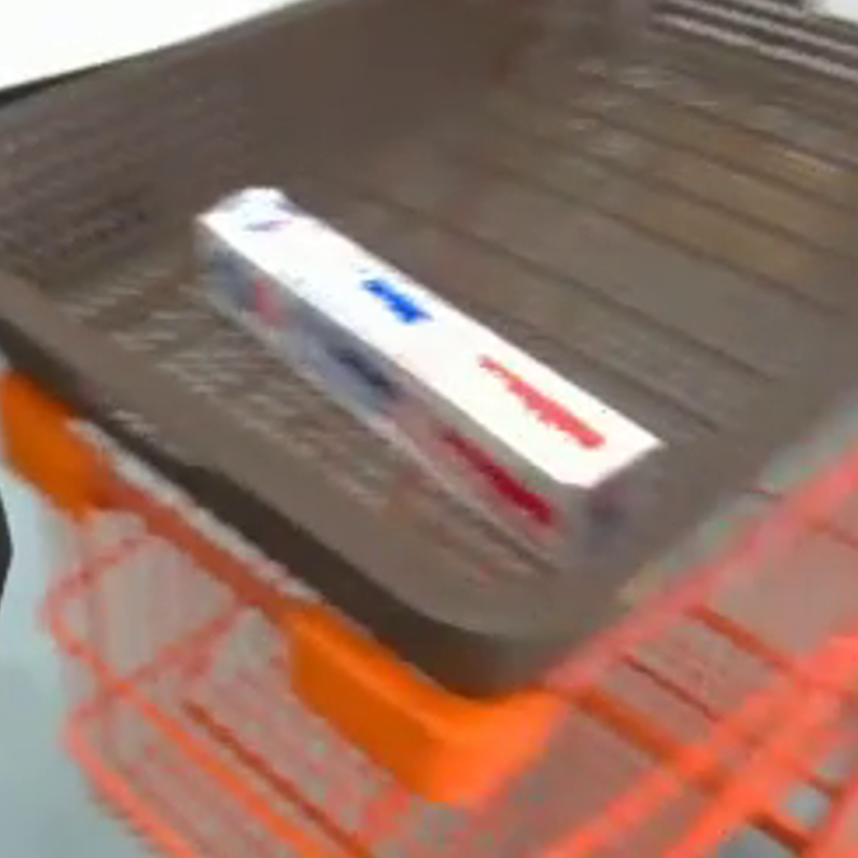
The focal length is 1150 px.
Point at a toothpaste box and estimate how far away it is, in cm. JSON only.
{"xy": [516, 439], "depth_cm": 36.8}
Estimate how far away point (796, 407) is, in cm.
32.8
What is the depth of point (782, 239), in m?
0.52
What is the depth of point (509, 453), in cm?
37.0
